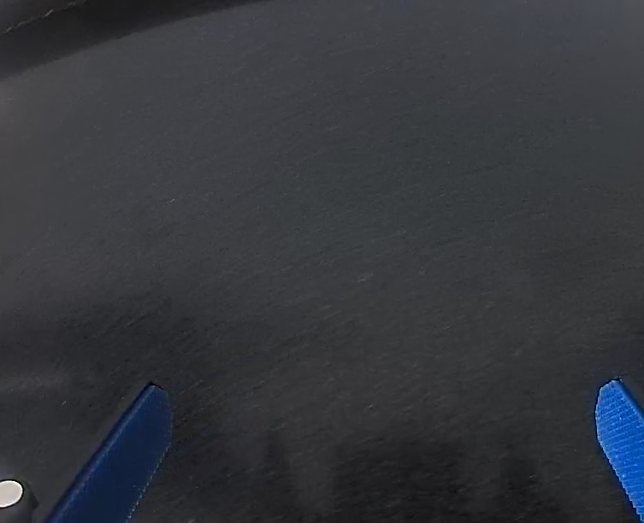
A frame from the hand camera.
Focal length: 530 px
Tell me the distance from the viewpoint to the surface at (x=443, y=490).
a. 10cm
b. 15cm
b

If you measured straight from the surface at (x=73, y=336) to the surface at (x=443, y=490) with a ruler, what would you get?
a. 15cm
b. 3cm
c. 7cm
a

I'm wondering how far the surface at (x=506, y=222) is from the surface at (x=233, y=285).
a. 35cm
b. 19cm
c. 11cm
c

What distance separates the surface at (x=233, y=285) from the camera?
a. 19cm
b. 31cm
c. 51cm
a

Camera-to-surface at (x=474, y=220) range?
a. 31cm
b. 51cm
c. 12cm
d. 19cm
d

